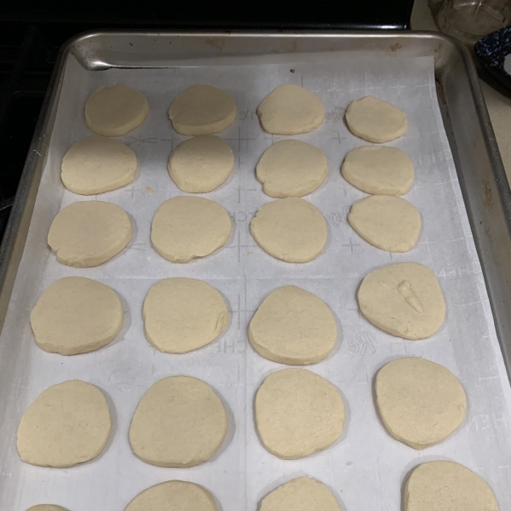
[request] How far is the spot at <376, 194> located from the raw dough disc near <178, 423>?
[reply] 20.7 centimeters
[request] Compute the depth of the raw dough disc near <178, 423> in camera coordinates.
[reply] 41.6 centimeters
[request] Say the depth of the spot at <344, 54>.
[reply] 55.2 centimeters
[request] I'm wondering how far the spot at <153, 223> is from the spot at <204, 427>.
[reply] 14.2 centimeters
[request] Please tell me the depth of the spot at <376, 194> as seen from the camera.
[reply] 50.8 centimeters
[request] How far from the camera would you say the spot at <204, 427> is?
[reply] 41.2 centimeters
